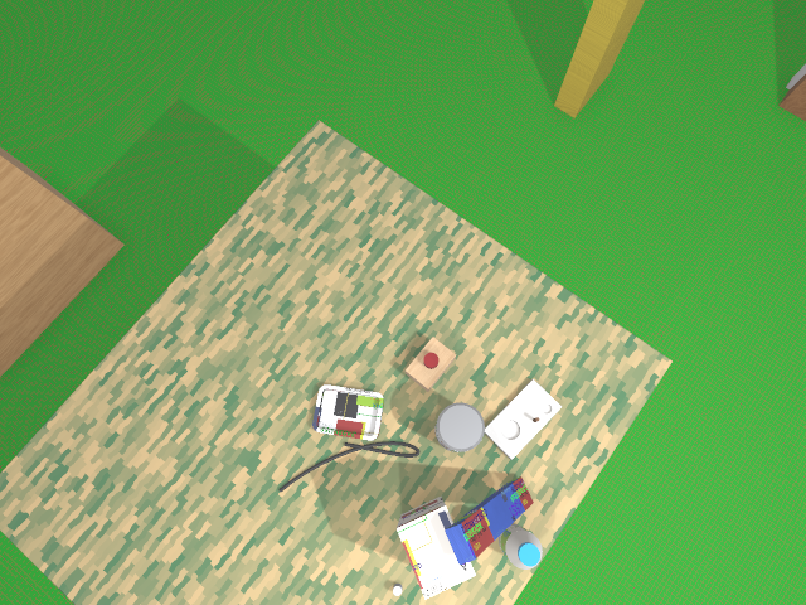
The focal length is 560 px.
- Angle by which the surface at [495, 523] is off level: 59 degrees
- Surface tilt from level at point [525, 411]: 0 degrees
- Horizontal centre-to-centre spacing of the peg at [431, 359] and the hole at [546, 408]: 8.3 inches
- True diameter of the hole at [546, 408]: 0.7 inches
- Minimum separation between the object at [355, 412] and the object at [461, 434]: 3.7 inches
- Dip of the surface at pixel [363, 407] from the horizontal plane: 0 degrees
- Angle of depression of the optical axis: 75 degrees
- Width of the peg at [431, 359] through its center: 1.0 inches
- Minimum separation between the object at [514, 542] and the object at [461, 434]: 5.3 inches
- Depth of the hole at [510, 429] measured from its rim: 0.3 inches
